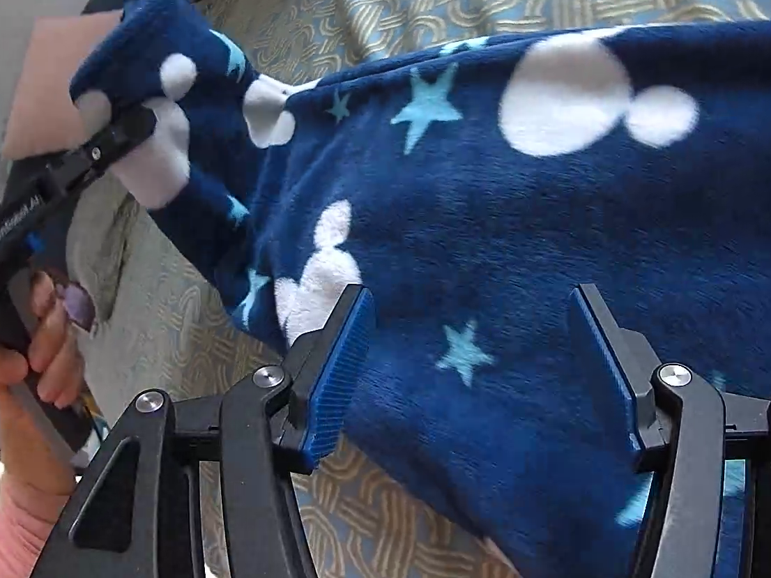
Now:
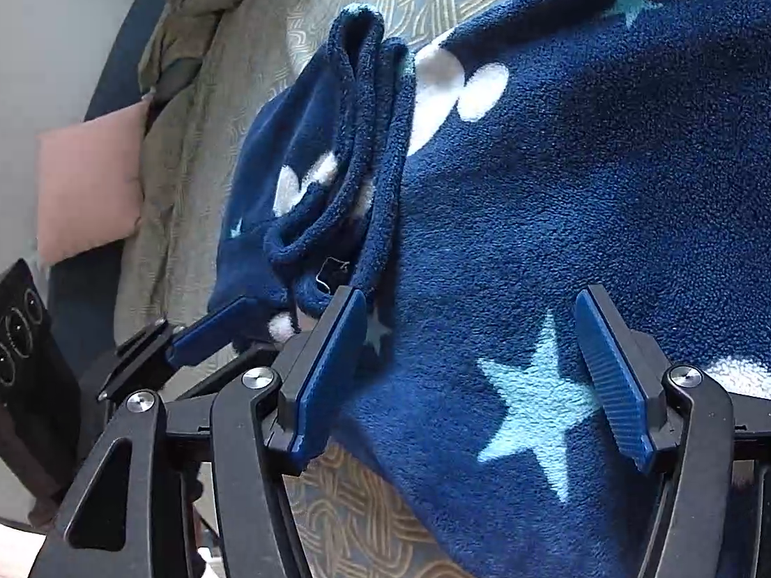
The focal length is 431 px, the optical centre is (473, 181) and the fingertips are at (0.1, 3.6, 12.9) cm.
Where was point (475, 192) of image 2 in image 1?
[643, 226]
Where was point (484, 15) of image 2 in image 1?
[669, 32]
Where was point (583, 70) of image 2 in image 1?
out of view
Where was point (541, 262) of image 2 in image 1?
[715, 320]
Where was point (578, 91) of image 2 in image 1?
out of view
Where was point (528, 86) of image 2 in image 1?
[722, 130]
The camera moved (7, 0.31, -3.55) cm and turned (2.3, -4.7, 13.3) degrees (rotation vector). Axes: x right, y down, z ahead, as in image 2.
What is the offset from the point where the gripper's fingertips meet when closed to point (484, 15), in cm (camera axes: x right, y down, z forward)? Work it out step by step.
Match in image 1: (669, 32)
Lens distortion: too large to triangulate
Estimated depth ≈ 17.5 cm
Right of the camera ≈ 0.4 cm
Down from the camera ≈ -7.1 cm
From the fingertips = (right, down, depth) − fingertips = (0.4, -7.1, 17.5) − (0.1, 3.6, 12.9) = (0.3, -10.7, 4.6) cm
Would closing now pinch that exact spot? no
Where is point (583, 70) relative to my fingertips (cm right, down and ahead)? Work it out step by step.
Match in image 1: out of view, so can't triangulate
Estimated depth ≈ 14.2 cm
Right of the camera ≈ 3.8 cm
Down from the camera ≈ -3.8 cm
From the fingertips = (right, down, depth) − fingertips = (3.8, -3.8, 14.2) − (0.1, 3.6, 12.9) = (3.7, -7.4, 1.3) cm
Would closing now pinch that exact spot? no
